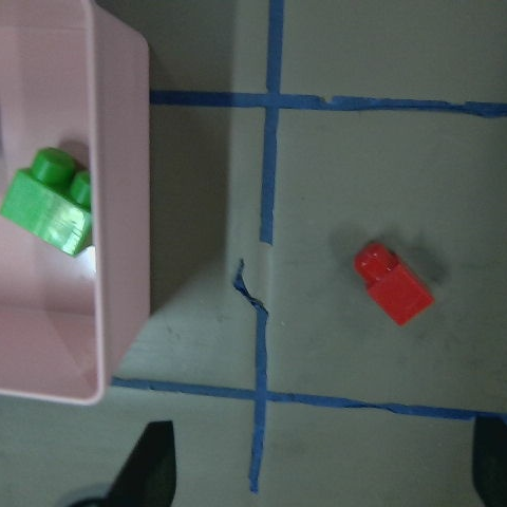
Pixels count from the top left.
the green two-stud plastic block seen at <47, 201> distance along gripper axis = 0.186 metres
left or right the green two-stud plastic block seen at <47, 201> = Left
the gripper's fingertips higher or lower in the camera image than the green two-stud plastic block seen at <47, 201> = Lower
